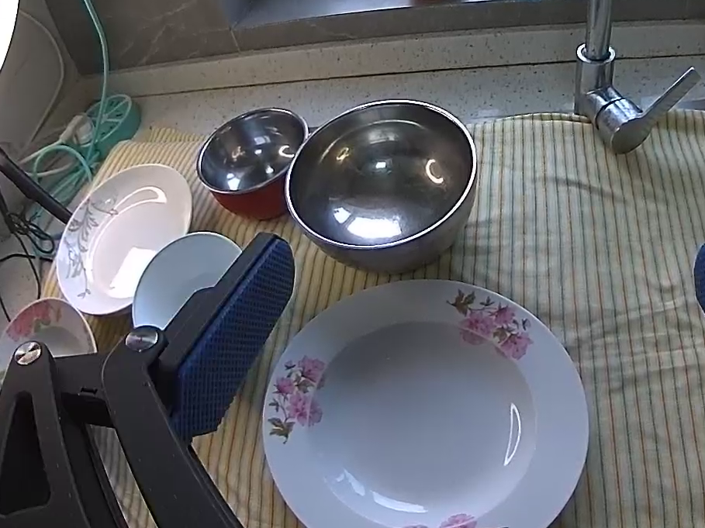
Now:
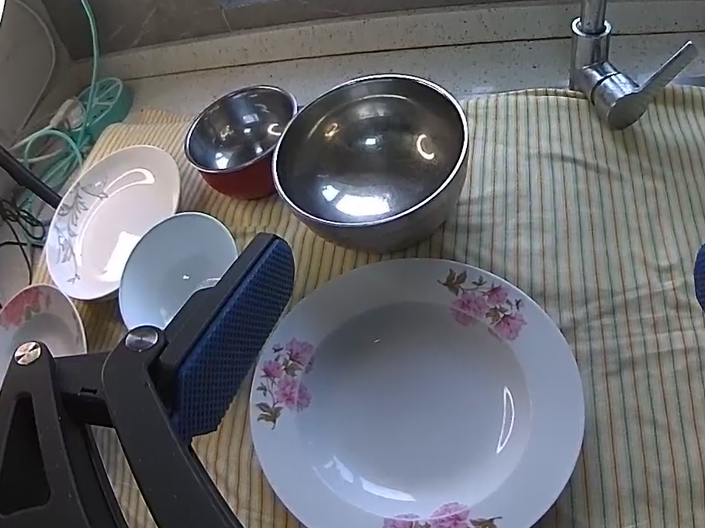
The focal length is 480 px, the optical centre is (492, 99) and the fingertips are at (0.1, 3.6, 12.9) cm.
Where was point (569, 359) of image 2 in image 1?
[574, 377]
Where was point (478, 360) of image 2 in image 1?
[485, 378]
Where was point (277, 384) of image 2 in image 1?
[289, 400]
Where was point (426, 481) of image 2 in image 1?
[434, 492]
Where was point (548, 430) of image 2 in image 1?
[553, 445]
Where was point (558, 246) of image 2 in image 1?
[563, 268]
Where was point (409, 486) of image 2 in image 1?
[418, 497]
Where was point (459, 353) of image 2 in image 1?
[466, 371]
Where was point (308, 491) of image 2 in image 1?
[319, 502]
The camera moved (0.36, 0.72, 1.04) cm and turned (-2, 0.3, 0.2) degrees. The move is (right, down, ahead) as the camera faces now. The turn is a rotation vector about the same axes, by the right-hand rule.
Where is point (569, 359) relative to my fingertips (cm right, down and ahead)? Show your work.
Match in image 1: (574, 377)
Lens distortion: too large to triangulate
Estimated depth: about 24.9 cm
Right of the camera: about 4.5 cm
Down from the camera: about 15.2 cm
From the fingertips = (right, down, depth) - fingertips = (4.5, 15.2, 24.9) - (0.1, 3.6, 12.9) = (4.4, 11.6, 12.0) cm
Between the fingers? no
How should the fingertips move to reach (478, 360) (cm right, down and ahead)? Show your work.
Match in image 1: (485, 378)
Lens distortion: too large to triangulate
Estimated depth: about 26.8 cm
Right of the camera: about -0.9 cm
Down from the camera: about 16.3 cm
From the fingertips = (right, down, depth) - fingertips = (-0.9, 16.3, 26.8) - (0.1, 3.6, 12.9) = (-1.0, 12.7, 13.9) cm
Between the fingers? no
